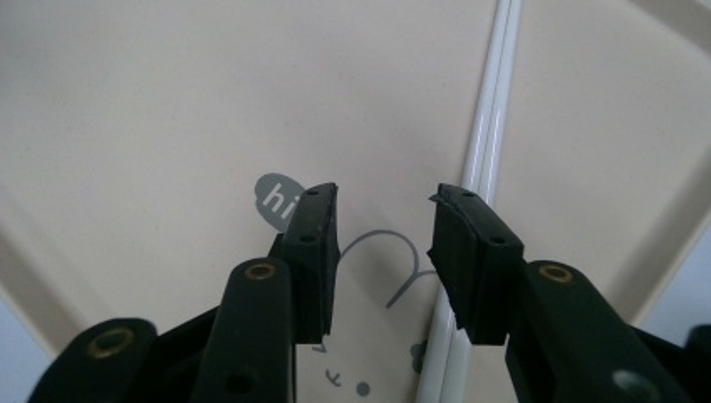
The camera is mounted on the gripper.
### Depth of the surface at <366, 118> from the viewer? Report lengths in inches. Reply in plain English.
The z-distance from the camera to the surface at <366, 118> is 5.8 inches.

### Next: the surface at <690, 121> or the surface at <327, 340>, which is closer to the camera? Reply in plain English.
The nearer to the camera, of the surface at <690, 121> and the surface at <327, 340>, is the surface at <327, 340>.

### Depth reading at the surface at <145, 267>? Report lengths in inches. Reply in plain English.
The surface at <145, 267> appears at a camera distance of 5.2 inches.

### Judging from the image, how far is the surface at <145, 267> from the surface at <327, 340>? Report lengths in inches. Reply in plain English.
Going straight from the surface at <145, 267> to the surface at <327, 340> covers 2.8 inches.

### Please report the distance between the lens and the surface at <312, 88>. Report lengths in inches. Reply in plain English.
The surface at <312, 88> appears at a camera distance of 5.9 inches.

